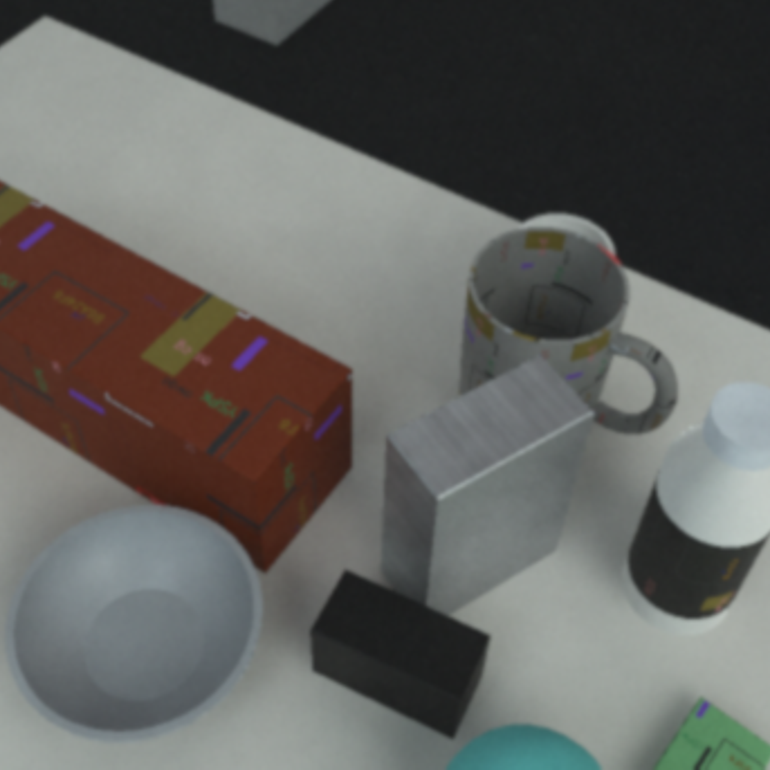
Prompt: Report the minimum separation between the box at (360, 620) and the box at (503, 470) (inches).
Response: 0.3 inches

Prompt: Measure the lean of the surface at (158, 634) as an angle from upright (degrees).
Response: 90°

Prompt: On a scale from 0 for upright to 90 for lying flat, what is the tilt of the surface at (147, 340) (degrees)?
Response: 90°

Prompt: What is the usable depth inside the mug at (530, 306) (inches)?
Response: 3.4 inches

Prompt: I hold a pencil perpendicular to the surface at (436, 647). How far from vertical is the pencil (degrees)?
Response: 0°

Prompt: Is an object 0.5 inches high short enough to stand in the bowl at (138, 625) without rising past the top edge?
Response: Yes

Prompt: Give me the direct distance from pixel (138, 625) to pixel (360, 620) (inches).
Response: 4.0 inches

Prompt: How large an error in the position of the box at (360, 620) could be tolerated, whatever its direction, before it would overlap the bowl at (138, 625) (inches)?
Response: 0.8 inches

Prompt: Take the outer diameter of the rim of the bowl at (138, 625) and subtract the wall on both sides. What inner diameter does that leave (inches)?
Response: 3.8 inches

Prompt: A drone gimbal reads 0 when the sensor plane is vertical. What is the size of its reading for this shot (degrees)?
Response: 52°

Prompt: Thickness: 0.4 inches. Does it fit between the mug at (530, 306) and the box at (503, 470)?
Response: Yes

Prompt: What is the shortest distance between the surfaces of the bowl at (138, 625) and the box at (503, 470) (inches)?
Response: 2.2 inches

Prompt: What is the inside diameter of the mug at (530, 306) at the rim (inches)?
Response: 2.6 inches

